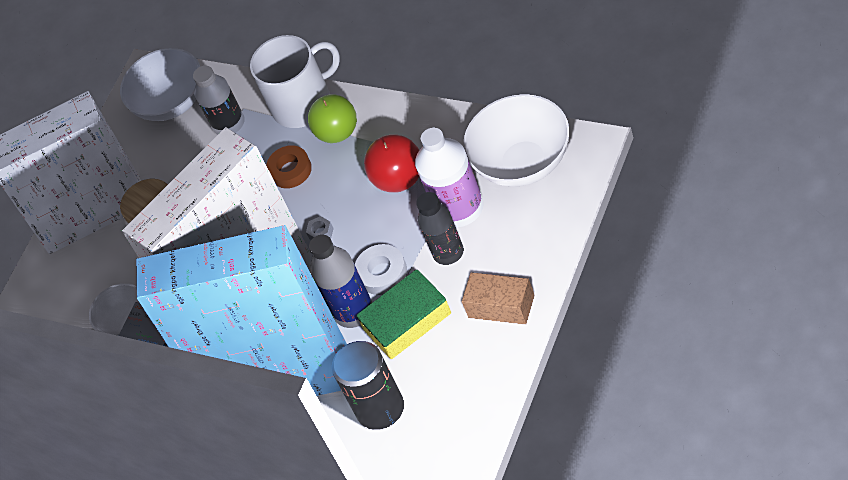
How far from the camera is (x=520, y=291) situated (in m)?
2.63

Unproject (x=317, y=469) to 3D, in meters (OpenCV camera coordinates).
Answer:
(-0.111, 0.239, 2.100)

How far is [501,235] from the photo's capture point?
2.74 meters

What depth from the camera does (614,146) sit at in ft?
9.12

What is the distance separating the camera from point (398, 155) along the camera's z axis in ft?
9.08

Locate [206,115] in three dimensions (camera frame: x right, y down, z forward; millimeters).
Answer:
(-316, -181, 2929)

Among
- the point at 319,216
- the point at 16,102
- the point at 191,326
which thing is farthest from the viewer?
the point at 16,102

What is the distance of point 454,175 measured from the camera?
2676 mm

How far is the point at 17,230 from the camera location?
4.06 m

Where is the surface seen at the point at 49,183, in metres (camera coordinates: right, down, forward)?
(-0.521, -0.079, 2.810)

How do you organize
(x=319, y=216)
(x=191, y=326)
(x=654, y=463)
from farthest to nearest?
(x=654, y=463), (x=319, y=216), (x=191, y=326)

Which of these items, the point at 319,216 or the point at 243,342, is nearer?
the point at 243,342

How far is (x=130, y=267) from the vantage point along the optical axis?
9.400 ft

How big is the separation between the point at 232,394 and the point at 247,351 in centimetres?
55.2

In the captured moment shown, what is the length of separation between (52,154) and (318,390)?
0.50m

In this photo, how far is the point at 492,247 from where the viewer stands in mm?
2734

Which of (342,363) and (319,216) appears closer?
(342,363)

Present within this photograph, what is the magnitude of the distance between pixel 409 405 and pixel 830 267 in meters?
1.20

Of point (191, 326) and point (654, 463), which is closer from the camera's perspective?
point (191, 326)

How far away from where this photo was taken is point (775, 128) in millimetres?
3757

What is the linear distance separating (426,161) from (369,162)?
5.32 inches

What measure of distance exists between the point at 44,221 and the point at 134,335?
26.5cm

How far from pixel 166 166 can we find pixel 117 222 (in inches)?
4.41
